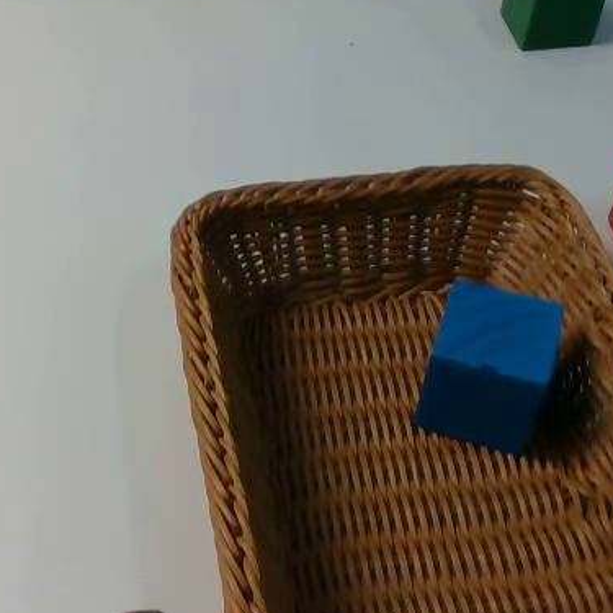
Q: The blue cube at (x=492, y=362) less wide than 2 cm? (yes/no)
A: no
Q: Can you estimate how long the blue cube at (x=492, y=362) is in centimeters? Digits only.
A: 6.9
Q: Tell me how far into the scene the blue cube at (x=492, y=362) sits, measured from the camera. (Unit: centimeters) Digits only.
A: 42.6
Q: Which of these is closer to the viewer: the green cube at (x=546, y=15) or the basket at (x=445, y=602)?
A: basket
